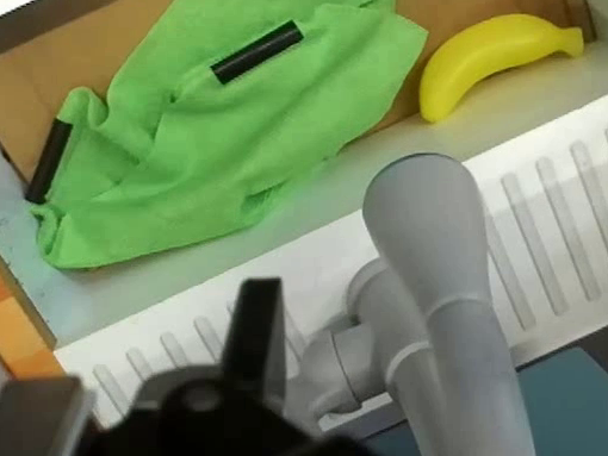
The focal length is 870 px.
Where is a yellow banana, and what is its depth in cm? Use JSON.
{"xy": [512, 38], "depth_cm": 47.1}
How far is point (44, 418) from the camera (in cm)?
10.4
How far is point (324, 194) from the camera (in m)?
0.457
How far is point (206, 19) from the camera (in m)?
0.458
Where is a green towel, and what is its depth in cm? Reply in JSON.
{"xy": [193, 148], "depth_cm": 47.4}
